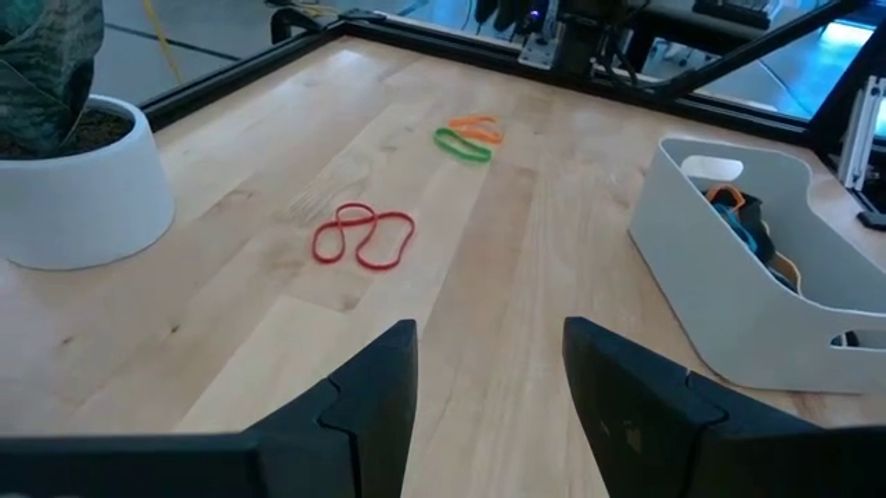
I need to line up with the potted plant. How far sideways? Roughly is fine. Write numbers in words.
Answer:
two hundred sixteen millimetres to the left
How far does the hand have to reach forward to get level with the potted plant? Roughly is fine. Write numbers in words.
Answer:
one hundred fifty-one millimetres
